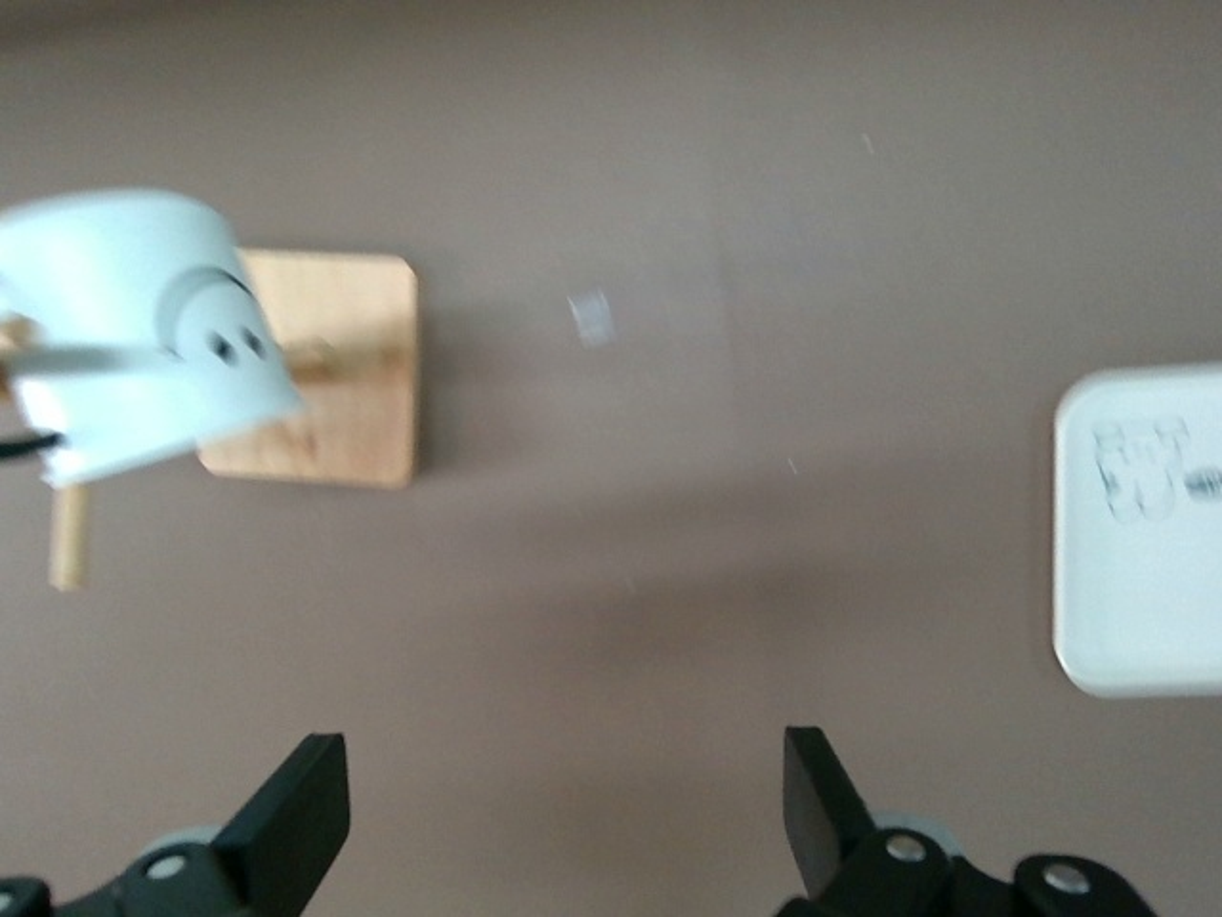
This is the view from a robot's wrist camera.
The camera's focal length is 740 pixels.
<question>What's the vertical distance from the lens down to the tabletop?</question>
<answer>around 524 millimetres</answer>
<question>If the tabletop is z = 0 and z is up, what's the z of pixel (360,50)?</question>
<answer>around 0 millimetres</answer>
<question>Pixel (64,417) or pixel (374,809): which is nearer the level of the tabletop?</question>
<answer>pixel (374,809)</answer>
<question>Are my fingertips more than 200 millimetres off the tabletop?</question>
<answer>yes</answer>
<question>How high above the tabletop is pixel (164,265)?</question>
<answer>around 253 millimetres</answer>
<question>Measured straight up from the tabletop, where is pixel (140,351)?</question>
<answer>around 262 millimetres</answer>
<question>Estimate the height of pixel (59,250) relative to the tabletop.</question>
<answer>around 271 millimetres</answer>
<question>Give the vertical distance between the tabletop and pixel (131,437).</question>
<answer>around 263 millimetres</answer>
